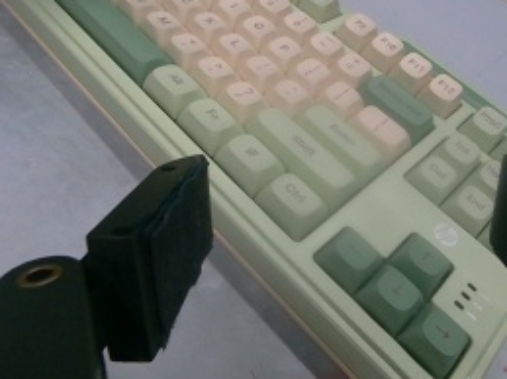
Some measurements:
As the camera sees it, on which side, left or right, is the Ctrl key @ <288, 200> free to be touched without a sideways swipe also catching the green space bar?
right

With left and right reversed by mistake, which of the green space bar or the Ctrl key @ <288, 200> would be picked as 'the one on the left'?
the Ctrl key

A graduated filter darkens the photo progressively toward its top edge. Which of the Ctrl key @ <288, 200> or the green space bar gets darkened more?
the green space bar

Sweeping upward from the bottom border of the picture, would the green space bar be reached after the Ctrl key @ <288, 200>?
yes

